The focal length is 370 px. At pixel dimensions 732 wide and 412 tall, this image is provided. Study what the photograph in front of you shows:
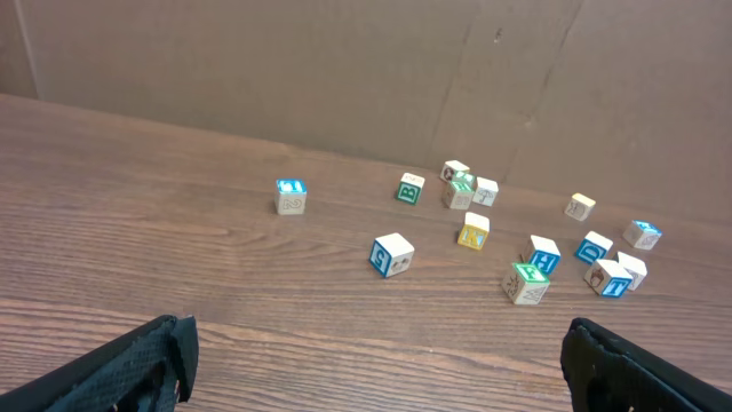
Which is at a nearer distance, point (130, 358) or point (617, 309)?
point (130, 358)

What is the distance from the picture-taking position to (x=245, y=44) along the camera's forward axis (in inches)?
21.69

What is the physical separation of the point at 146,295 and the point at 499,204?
1.585 ft

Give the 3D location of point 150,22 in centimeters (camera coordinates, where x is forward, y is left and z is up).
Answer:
(53.8, 31.7, 27.0)

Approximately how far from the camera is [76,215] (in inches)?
14.25

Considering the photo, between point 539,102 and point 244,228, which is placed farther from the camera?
point 539,102

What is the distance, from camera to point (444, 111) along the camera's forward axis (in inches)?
23.61

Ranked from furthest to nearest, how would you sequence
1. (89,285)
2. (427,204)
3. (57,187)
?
(427,204) → (57,187) → (89,285)

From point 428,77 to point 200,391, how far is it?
1.651 feet

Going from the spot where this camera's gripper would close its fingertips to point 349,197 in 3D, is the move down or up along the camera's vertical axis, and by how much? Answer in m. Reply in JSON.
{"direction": "up", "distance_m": 0.046}

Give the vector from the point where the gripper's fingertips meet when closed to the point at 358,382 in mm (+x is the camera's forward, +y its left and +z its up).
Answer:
(175, 5, -95)

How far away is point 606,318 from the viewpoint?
391 mm

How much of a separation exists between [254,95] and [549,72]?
0.46 m

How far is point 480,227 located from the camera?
0.44 meters

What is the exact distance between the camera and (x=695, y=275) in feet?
1.68

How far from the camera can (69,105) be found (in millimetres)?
569

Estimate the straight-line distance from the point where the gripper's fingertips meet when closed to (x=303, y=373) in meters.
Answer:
0.20

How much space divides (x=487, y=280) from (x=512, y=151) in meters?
0.31

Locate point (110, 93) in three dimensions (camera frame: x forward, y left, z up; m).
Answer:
(0.590, 0.412, 0.182)

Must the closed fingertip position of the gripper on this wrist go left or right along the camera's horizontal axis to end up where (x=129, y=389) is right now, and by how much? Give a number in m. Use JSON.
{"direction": "left", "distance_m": 0.046}

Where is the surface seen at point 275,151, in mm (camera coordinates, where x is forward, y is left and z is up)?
(579, 143, 86)

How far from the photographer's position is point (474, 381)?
292mm

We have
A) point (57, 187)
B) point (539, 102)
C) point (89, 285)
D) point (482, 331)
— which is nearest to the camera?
point (89, 285)

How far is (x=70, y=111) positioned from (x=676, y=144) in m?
0.99

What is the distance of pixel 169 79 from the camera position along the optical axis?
0.58 m

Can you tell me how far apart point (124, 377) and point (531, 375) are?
319 millimetres

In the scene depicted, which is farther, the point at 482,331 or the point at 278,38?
the point at 278,38
